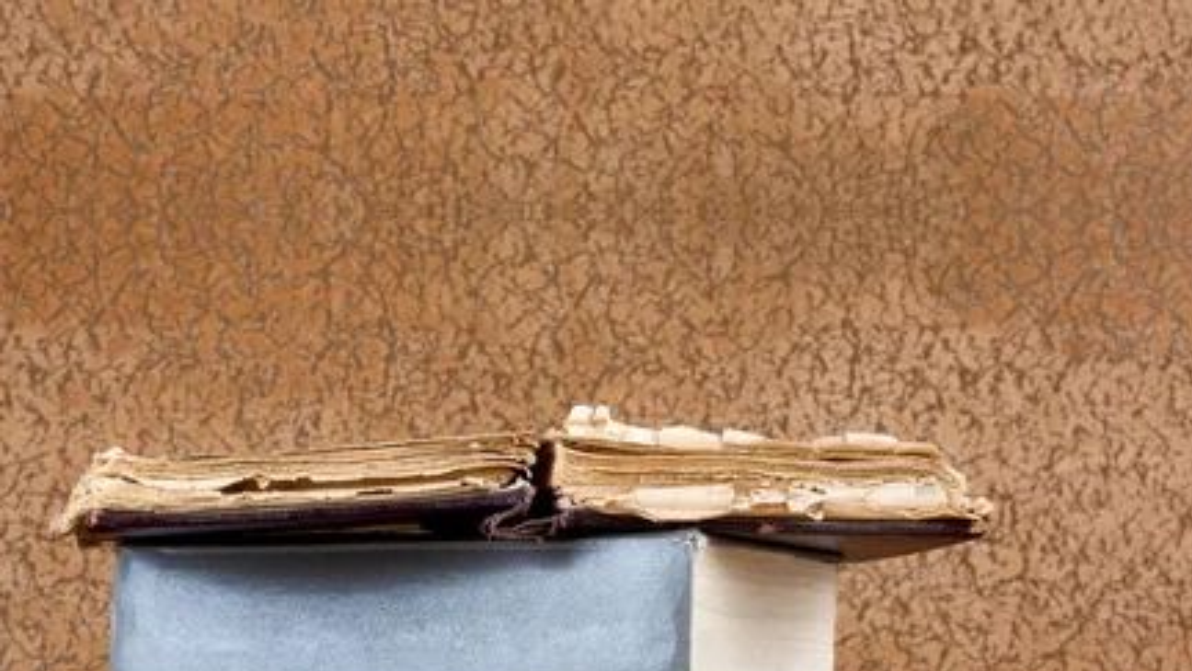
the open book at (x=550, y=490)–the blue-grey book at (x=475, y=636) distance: 5.1 cm.
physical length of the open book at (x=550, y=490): 25.1 cm.
